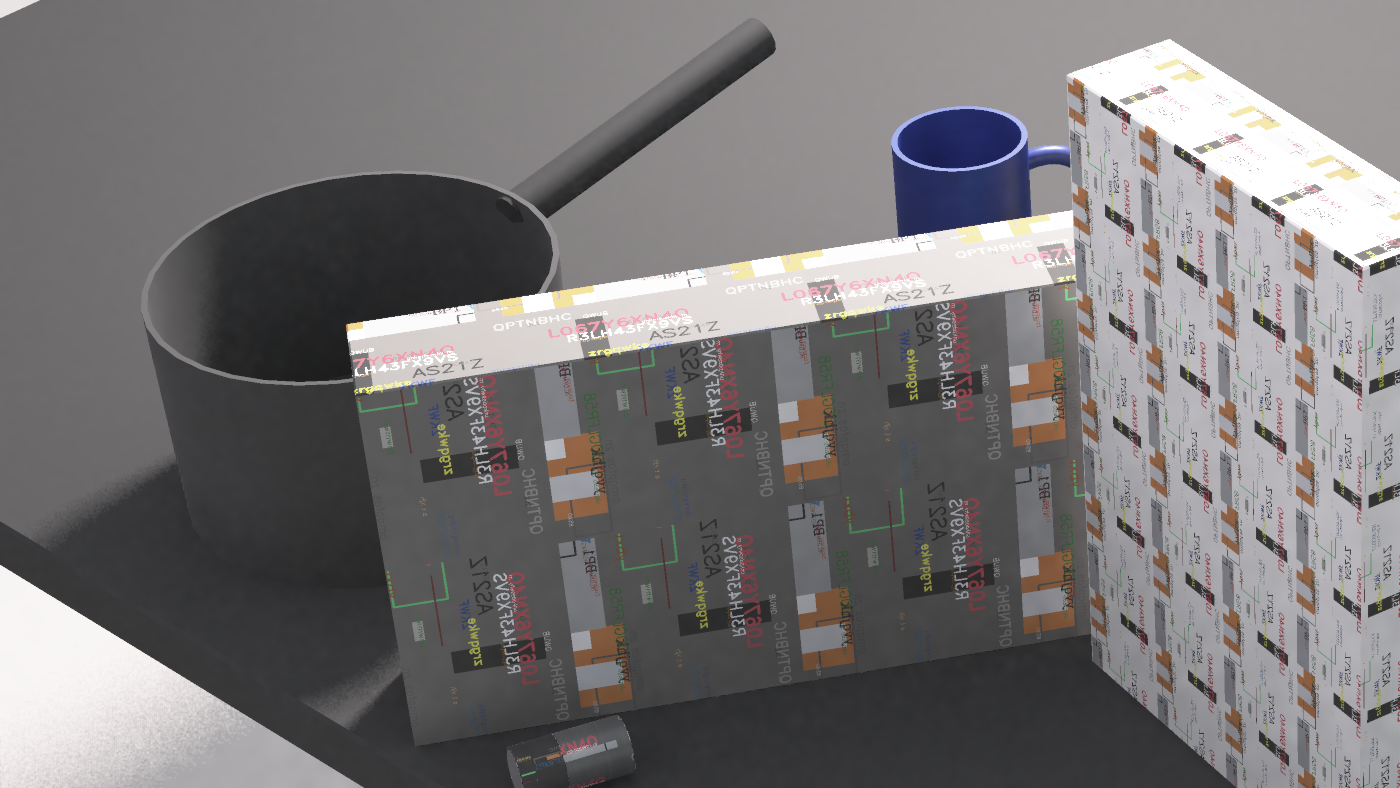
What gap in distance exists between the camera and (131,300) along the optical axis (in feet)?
6.380

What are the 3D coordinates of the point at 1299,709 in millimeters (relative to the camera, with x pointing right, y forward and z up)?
(239, 1437, -126)

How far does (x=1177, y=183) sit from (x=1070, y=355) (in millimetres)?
159

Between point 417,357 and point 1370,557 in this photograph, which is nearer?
point 1370,557

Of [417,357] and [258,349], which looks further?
[258,349]

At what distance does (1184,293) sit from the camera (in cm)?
141.0

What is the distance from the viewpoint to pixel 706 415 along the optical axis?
4.980ft

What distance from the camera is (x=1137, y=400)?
147.3 cm

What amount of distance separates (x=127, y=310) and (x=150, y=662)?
1309 mm

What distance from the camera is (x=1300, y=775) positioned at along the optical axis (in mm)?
1454

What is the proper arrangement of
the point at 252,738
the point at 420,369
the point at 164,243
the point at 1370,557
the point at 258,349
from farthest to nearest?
the point at 252,738
the point at 164,243
the point at 258,349
the point at 420,369
the point at 1370,557

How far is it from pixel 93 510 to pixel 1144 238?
23.60 inches

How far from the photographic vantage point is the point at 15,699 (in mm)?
3173

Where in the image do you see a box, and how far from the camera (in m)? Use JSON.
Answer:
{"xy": [729, 476], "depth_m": 1.536}

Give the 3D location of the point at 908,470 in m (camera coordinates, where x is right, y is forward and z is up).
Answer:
(0.089, 1.548, -0.033)

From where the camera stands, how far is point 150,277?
68.04 inches

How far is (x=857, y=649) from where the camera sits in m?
1.593

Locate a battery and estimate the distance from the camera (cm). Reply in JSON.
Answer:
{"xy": [573, 756], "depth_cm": 153.3}

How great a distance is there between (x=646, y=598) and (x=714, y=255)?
401mm
